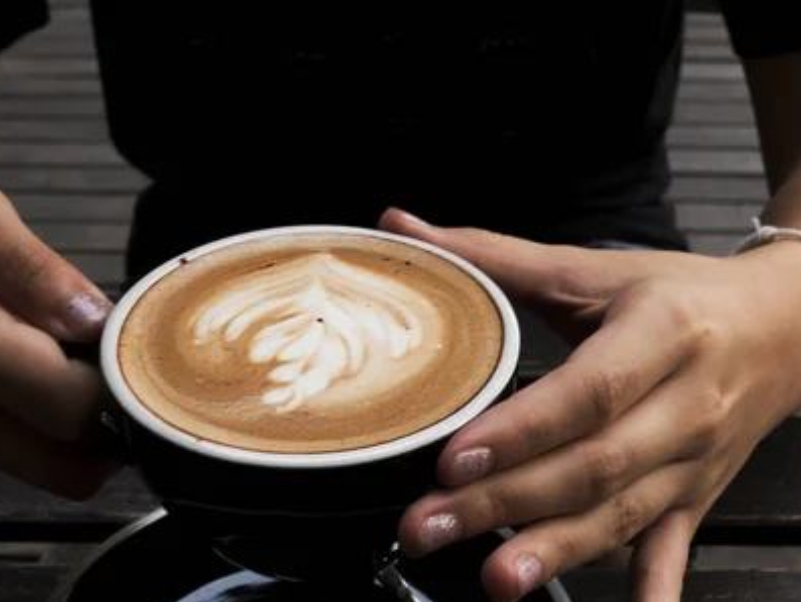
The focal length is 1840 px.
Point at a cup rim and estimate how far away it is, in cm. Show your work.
Position in the image: (309, 459)
Edge pixels: (103, 366), (519, 354)
Size in pixels = sqrt((519 - 103)**2 + (366 - 354)**2) = 416 px
Actual size ~ 10.4 cm
Depth = focal length * actual size / size in pixels = 1840 * 10.4 / 416 = 46.0 cm
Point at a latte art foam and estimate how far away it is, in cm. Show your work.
Position in the image: (309, 344)
Edge pixels: (120, 352), (499, 332)
Size in pixels = sqrt((499 - 120)**2 + (352 - 332)**2) = 380 px
Actual size ~ 10.1 cm
Depth = focal length * actual size / size in pixels = 1840 * 10.1 / 380 = 48.9 cm
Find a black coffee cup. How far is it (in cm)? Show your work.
Position in the image: (293, 477)
Edge pixels: (124, 449), (511, 388)
Size in pixels = sqrt((511 - 124)**2 + (449 - 388)**2) = 392 px
Actual size ~ 9.5 cm
Depth = focal length * actual size / size in pixels = 1840 * 9.5 / 392 = 44.6 cm
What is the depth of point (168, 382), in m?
0.471
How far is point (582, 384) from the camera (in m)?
0.480
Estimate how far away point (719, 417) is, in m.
0.523
